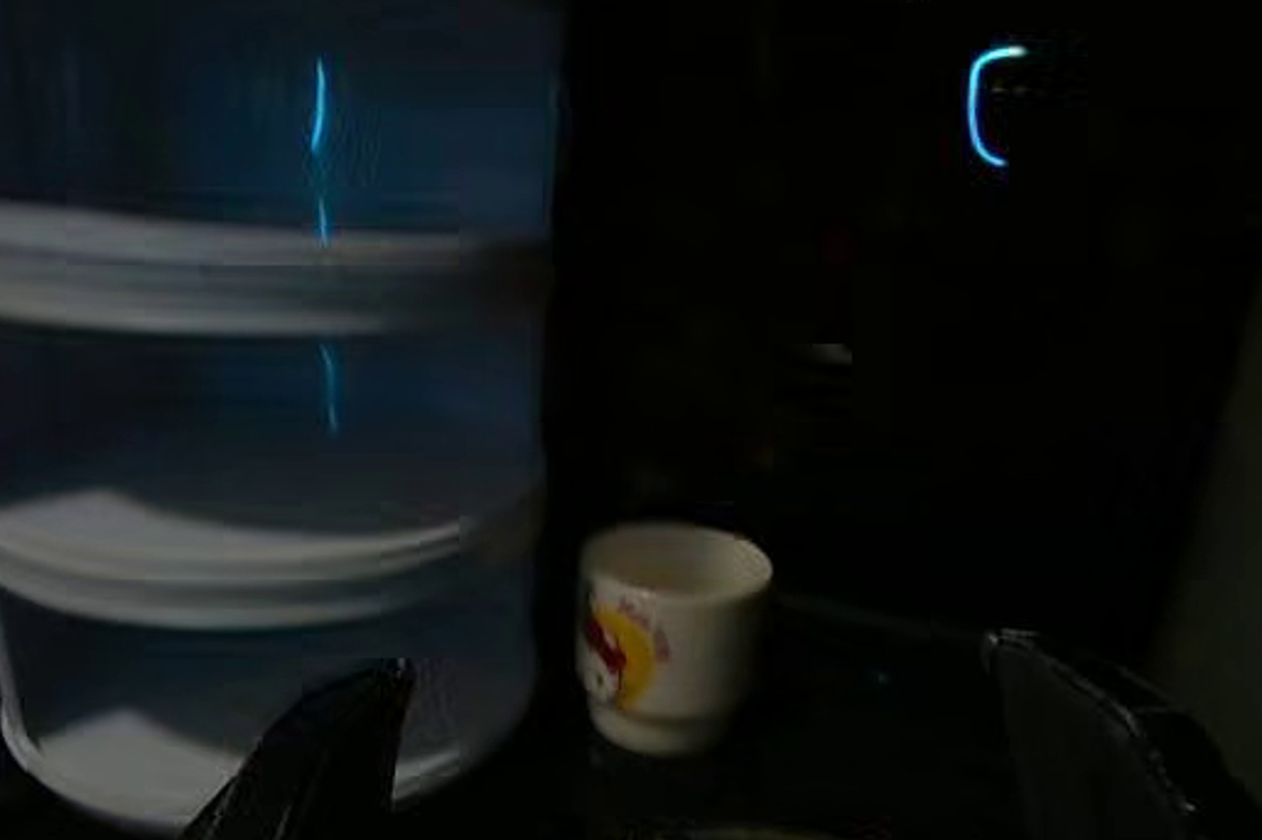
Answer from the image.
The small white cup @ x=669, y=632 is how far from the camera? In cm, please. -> It's 42.7 centimetres away.
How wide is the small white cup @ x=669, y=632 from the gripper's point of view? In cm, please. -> My estimate is 8.0 centimetres.
